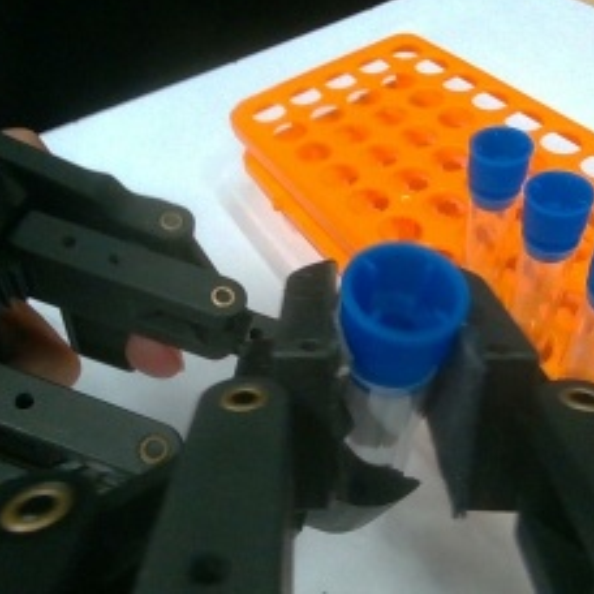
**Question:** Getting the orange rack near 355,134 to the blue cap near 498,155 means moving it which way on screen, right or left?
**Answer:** Right.

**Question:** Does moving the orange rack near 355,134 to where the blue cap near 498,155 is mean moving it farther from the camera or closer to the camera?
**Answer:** Closer.

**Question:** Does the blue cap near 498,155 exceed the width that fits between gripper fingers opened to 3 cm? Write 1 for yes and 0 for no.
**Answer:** 0

